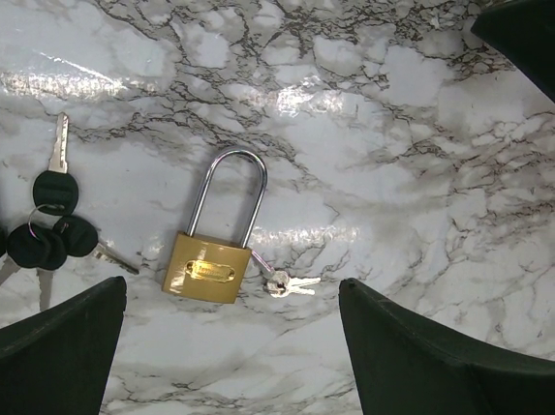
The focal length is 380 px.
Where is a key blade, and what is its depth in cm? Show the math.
Position in the image: (104, 251)
Opposite edges: (96, 248), (139, 271)
Span in the image = √((139 - 96)² + (271 - 248)²) = 49 px
True span ≈ 3.3 cm
Depth = focal length · true span / span in the image = 380 · 3.3 / 49 = 25.6 cm
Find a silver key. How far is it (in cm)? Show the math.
Position in the image: (58, 164)
Opposite edges: (58, 171), (59, 114)
Span in the image = √((59 - 58)² + (171 - 114)²) = 57 px
True span ≈ 3.5 cm
Depth = focal length · true span / span in the image = 380 · 3.5 / 57 = 23.3 cm
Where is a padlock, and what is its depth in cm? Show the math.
Position in the image: (207, 268)
Opposite edges: (198, 299), (242, 148)
Span in the image = √((242 - 198)² + (299 - 148)²) = 157 px
True span ≈ 11.3 cm
Depth = focal length · true span / span in the image = 380 · 11.3 / 157 = 27.4 cm
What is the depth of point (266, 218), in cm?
29.1
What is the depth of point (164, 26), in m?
0.232
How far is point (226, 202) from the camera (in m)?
0.278
